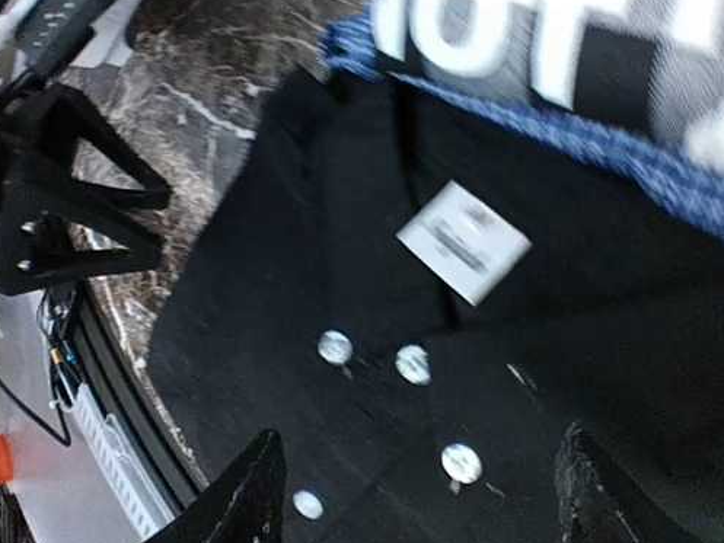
<question>The small white neck label located at x=456, y=236, left or right of the fingertips, and how much (centimetres)?</question>
<answer>1.1cm to the right</answer>
<question>The small white button located at x=411, y=361, left or right of the fingertips, and how much (centimetres)?</question>
<answer>0.3cm to the left</answer>
<question>The cloth located at x=609, y=331, left or right of the fingertips, and how much (centimetres)?</question>
<answer>5.2cm to the right</answer>
<question>The silver snap located at x=459, y=462, left or right of the fingertips, and how much (centimetres)?</question>
<answer>1.2cm to the right</answer>
<question>Does the TCP fall short of the small white button located at x=411, y=361 after 4cm along its heading? Yes or no?</question>
<answer>yes</answer>
<question>In the approach direction, what's the distance between the fingertips and the silver snap located at x=459, y=462 (centimetres)?</question>
<answer>3.2cm</answer>
<question>How far is the silver snap located at x=459, y=462 displaced vertically from the end effector's aim, in the end effector frame (centimetres)?</question>
<answer>4.9cm down</answer>
<question>In the wrist cam, what up/down offset separates the end effector's pointing axis from the small white neck label located at x=456, y=236 (centimetres)?</question>
<answer>0.9cm up</answer>
